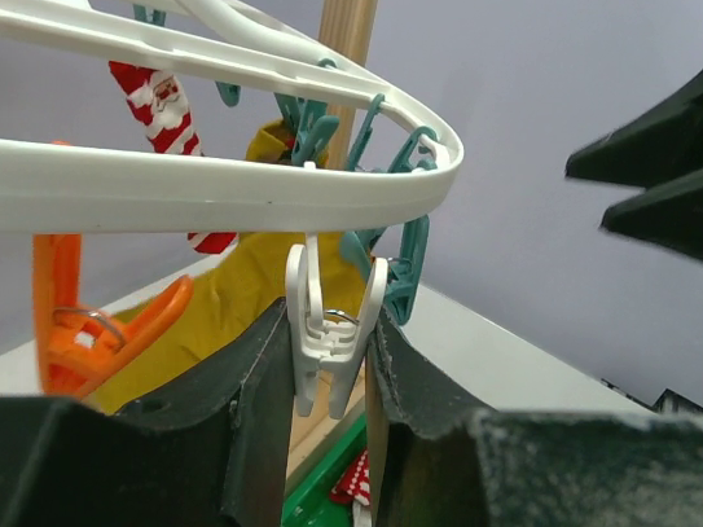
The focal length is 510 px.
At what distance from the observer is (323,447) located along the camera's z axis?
0.53m

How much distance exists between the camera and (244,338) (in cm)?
11.0

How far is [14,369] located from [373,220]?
23.20 inches

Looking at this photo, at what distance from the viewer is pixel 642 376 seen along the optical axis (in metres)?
0.81

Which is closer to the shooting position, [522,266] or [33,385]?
[33,385]

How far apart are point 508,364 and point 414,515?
767 millimetres

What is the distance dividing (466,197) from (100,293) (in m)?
0.59

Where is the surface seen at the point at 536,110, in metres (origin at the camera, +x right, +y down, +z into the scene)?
(0.273, -0.226, 0.746)

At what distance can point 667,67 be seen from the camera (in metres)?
0.64

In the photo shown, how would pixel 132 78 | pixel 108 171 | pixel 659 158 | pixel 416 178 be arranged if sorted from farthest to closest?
pixel 659 158, pixel 132 78, pixel 416 178, pixel 108 171

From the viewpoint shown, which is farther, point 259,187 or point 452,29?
point 452,29

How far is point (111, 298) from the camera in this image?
28.82 inches

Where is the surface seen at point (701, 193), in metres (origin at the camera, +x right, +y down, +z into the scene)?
(0.160, -0.032, 0.231)

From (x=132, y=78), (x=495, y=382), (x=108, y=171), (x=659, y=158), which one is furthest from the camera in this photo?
(x=495, y=382)

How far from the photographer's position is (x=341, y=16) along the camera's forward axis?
0.44 m

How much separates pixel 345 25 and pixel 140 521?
45.3 cm

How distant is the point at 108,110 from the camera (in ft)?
1.97

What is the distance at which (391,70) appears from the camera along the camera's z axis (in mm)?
847

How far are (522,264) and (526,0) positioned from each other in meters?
0.40

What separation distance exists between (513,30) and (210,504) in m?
0.79

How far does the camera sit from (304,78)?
251mm

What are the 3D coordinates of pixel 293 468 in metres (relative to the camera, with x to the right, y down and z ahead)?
(-0.057, 0.198, 0.496)
